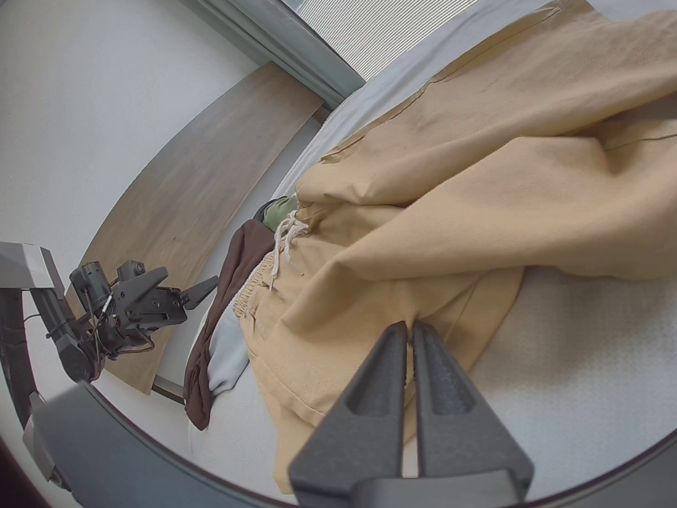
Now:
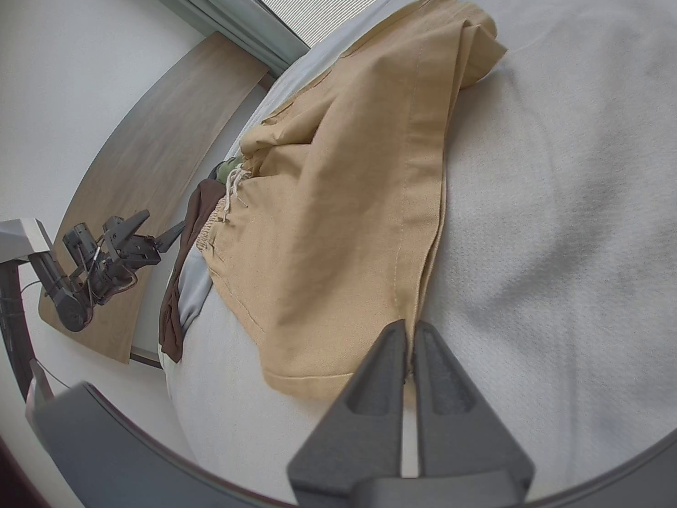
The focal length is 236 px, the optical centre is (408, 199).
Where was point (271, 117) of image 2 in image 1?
[333, 154]
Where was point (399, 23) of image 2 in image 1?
[519, 39]
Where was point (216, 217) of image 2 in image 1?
[261, 280]
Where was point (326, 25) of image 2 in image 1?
[383, 58]
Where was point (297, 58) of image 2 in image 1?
[354, 90]
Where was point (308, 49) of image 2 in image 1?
[364, 82]
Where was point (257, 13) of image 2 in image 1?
[313, 45]
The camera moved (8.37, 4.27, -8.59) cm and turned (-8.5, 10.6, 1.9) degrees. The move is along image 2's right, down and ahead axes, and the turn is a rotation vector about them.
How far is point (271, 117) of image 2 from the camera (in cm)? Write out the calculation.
In image 1: (333, 154)
Lens distortion: too large to triangulate
Estimated depth ≈ 44.5 cm
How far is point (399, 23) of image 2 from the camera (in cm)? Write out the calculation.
In image 1: (519, 39)
Lens distortion: too large to triangulate
Estimated depth ≈ 27.6 cm
